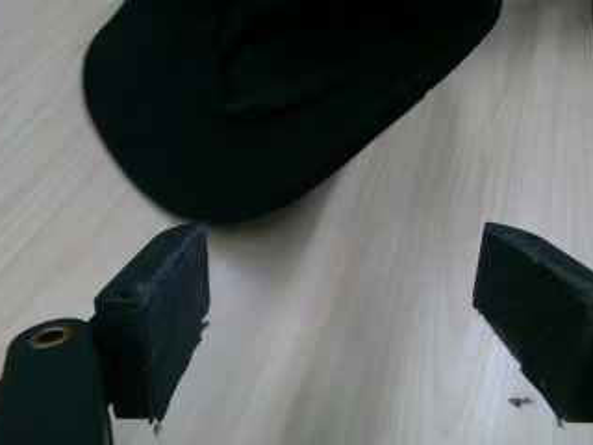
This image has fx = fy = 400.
Operator: Depth to the black hat @ column 286, row 95, please. (in cm) Answer in a sentence.
Robot: Along the camera's viewing axis, the black hat @ column 286, row 95 is 26.4 centimeters out.
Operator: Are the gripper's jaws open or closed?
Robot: They are open.
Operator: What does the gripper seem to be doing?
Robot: It seems to be reaching toward a black cap on a table to pick it up.
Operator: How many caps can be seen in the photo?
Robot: There is one cap in the photo.
